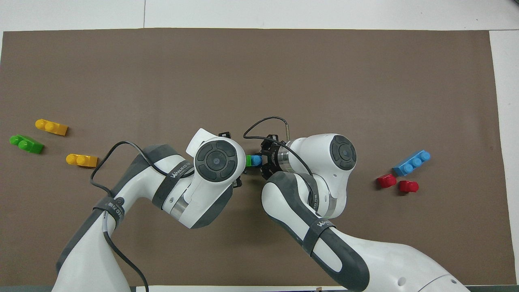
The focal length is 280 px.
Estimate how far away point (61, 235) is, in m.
0.820
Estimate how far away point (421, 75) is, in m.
0.883
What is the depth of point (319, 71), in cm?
88.4
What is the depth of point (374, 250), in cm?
39.9
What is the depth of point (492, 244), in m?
0.817
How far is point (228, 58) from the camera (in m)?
0.889
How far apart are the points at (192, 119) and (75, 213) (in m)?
0.452
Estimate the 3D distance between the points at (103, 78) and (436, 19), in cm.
109.6
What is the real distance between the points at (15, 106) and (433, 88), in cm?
132.6
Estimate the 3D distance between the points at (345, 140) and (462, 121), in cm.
56.9
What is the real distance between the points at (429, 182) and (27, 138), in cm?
123.5
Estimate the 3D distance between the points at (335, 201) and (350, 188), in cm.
32.1
